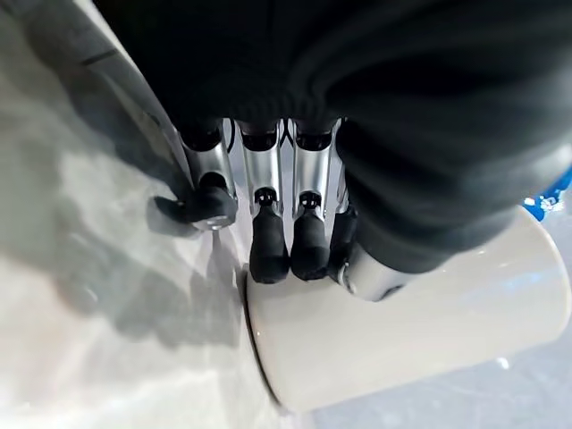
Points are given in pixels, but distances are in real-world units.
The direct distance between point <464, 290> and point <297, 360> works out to 9.2 cm.
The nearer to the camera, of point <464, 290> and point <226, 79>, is point <226, 79>.
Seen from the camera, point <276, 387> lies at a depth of 14.8 cm.
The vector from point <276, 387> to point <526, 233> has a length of 15.4 cm.
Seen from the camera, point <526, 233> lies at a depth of 14.4 cm.
